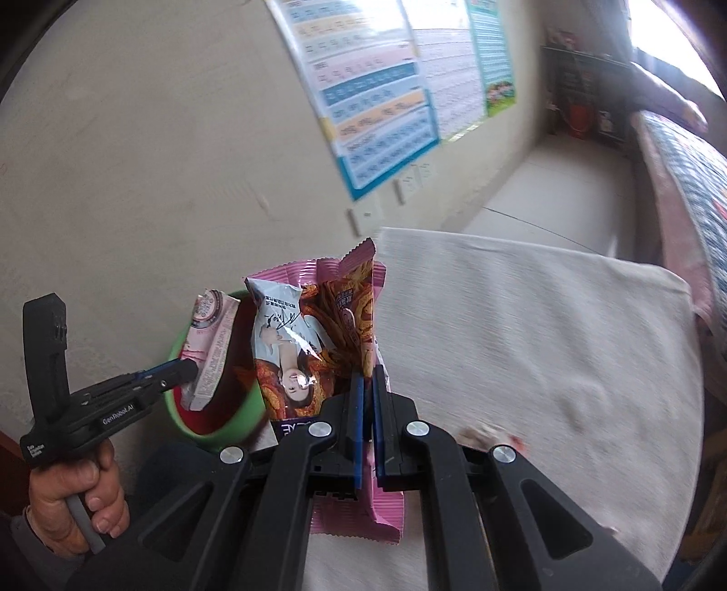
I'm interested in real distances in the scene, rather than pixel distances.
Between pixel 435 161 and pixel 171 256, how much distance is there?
0.78 m

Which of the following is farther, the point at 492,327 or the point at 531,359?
the point at 492,327

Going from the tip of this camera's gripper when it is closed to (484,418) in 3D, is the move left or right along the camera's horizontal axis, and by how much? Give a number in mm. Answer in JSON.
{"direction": "right", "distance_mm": 114}

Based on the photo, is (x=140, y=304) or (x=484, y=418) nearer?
(x=484, y=418)

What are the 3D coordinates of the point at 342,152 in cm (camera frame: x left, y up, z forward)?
(4.9, 34.5, 55.2)

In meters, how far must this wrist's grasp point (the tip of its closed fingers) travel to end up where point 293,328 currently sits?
0.04

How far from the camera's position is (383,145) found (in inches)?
24.32

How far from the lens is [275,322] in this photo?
0.416 ft

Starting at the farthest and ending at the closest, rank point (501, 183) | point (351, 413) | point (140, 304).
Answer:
point (501, 183) > point (140, 304) > point (351, 413)

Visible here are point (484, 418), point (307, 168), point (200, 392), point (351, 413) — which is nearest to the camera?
point (351, 413)

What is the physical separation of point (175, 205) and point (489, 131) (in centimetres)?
115.6

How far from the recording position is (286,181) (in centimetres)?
49.9

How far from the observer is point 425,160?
0.75 m

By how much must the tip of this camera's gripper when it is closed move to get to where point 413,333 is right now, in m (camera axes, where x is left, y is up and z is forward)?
(-0.055, 0.006, 0.189)

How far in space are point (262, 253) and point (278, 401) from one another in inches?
18.92

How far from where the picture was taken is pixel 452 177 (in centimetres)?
87.8

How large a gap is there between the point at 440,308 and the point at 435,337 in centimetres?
3.9

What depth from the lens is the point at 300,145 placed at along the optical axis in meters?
0.48

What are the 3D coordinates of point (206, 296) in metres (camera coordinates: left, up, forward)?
(0.137, 0.009, 0.214)

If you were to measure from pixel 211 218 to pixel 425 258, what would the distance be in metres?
0.37

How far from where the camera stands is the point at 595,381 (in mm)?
211

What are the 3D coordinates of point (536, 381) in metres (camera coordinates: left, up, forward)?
(-0.175, -0.076, 0.239)

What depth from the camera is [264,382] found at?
11.5 centimetres

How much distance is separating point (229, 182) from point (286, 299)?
1.356 feet

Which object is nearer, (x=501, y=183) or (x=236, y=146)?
(x=236, y=146)

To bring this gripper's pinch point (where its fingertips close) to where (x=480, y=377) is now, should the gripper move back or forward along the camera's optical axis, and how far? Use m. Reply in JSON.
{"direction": "forward", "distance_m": 0.134}

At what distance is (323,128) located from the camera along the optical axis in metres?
0.49
